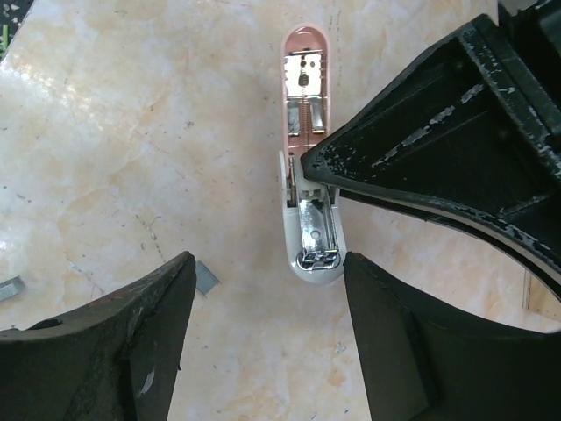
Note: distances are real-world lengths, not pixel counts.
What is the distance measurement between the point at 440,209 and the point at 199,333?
0.540ft

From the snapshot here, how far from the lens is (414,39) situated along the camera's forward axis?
0.262 metres

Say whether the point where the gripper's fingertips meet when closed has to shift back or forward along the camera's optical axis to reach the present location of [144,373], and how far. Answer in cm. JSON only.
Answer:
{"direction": "back", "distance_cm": 6.0}

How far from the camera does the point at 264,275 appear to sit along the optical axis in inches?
9.14

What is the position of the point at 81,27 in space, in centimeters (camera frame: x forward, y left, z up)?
(16.4, 9.6, 9.0)

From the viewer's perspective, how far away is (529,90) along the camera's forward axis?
3.88 inches

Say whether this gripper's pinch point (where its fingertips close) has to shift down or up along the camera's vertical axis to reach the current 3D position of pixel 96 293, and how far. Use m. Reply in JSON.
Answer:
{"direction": "down", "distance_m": 0.023}

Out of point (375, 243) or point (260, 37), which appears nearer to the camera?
point (260, 37)

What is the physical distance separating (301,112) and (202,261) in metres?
0.108

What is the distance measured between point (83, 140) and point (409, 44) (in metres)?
0.236

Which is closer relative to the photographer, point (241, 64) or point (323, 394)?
point (241, 64)

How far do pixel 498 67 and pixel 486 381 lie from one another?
9.4cm

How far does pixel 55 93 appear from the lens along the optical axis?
0.163m

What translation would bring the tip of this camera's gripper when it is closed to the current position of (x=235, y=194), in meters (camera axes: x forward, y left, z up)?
(0.065, 0.024, 0.032)

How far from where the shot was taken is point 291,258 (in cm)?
15.6

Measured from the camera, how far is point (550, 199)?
9.9cm

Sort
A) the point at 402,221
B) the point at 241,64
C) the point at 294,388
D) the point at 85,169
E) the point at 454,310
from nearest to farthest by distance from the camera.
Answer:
the point at 454,310, the point at 85,169, the point at 241,64, the point at 294,388, the point at 402,221

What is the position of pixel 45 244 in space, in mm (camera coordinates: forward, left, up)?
(171, 118, -15)

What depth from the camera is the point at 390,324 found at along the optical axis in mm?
92

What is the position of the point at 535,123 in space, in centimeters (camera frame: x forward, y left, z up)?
(9.7, -7.3, 2.6)

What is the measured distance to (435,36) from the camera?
27.1 cm

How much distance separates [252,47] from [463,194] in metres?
0.151

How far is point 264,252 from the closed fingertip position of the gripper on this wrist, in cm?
8.1

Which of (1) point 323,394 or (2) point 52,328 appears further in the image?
(1) point 323,394

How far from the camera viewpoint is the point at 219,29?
194mm

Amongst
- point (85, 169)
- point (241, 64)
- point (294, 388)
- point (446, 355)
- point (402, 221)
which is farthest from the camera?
point (402, 221)

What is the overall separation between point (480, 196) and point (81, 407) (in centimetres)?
12.0
